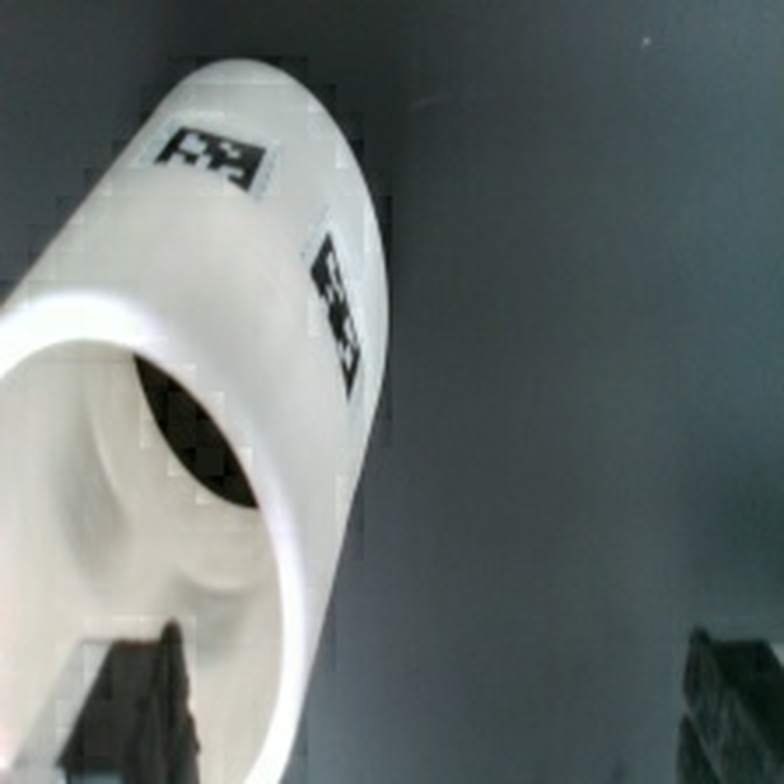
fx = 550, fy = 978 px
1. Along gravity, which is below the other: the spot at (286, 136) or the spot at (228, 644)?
The spot at (286, 136).
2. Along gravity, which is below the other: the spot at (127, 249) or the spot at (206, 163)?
The spot at (206, 163).
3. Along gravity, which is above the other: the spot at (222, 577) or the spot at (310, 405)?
The spot at (310, 405).
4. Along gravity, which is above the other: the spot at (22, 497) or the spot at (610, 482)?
The spot at (22, 497).
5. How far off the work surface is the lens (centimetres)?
17.8 cm.
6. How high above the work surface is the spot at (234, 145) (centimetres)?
4.7 cm.
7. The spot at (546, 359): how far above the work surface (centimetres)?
0.0 cm.
